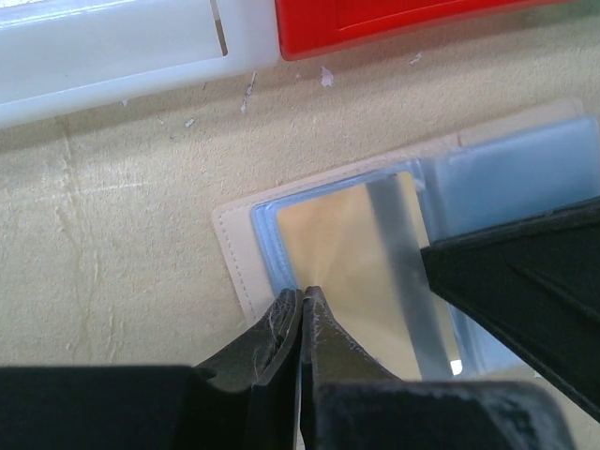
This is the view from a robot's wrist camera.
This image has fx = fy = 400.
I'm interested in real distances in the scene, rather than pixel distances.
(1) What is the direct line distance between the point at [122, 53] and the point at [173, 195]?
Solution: 2.1 inches
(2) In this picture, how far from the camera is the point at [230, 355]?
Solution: 3.3 inches
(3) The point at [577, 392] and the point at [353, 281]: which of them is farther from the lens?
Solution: the point at [353, 281]
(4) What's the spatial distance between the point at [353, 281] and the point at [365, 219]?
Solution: 1.0 inches
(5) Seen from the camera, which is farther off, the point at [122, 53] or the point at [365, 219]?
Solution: the point at [365, 219]
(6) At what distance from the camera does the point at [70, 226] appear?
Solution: 5.7 inches
